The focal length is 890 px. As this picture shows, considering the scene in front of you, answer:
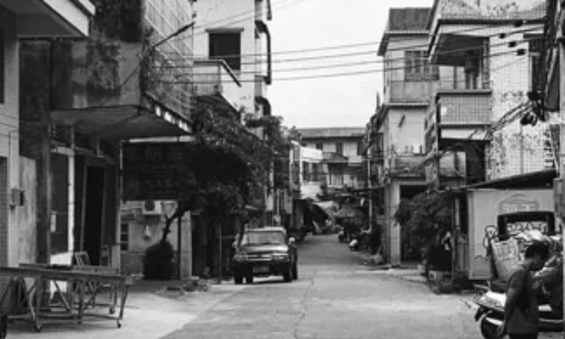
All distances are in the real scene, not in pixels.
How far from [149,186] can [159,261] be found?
4.87 m

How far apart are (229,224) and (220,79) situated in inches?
261

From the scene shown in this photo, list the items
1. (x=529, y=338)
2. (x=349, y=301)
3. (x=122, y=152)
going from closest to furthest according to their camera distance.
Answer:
(x=529, y=338), (x=349, y=301), (x=122, y=152)

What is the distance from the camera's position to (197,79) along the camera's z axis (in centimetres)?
3427

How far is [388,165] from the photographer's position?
44.8 metres

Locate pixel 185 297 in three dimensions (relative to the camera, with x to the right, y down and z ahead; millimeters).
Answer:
(-2540, 3369, 23503)

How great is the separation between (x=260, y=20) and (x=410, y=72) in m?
10.1

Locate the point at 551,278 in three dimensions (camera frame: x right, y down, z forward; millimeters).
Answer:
(4418, 1787, 14499)

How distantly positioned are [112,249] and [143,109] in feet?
24.4

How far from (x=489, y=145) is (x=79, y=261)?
15.2 meters

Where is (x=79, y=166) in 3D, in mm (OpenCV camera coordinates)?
(-5066, -64, 22442)

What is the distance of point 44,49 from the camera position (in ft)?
63.7

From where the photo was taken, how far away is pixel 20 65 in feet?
63.0

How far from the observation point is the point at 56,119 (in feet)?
66.2

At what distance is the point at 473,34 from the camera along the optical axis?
31.1 metres

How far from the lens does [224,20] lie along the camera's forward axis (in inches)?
1983

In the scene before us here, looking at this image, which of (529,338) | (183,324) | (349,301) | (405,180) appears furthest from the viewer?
(405,180)

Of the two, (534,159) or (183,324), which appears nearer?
(183,324)

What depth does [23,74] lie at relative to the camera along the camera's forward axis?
754 inches

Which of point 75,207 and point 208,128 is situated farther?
point 208,128

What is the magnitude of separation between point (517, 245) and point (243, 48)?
1307 inches

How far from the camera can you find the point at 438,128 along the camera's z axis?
106ft

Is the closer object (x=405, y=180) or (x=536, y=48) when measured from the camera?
(x=536, y=48)
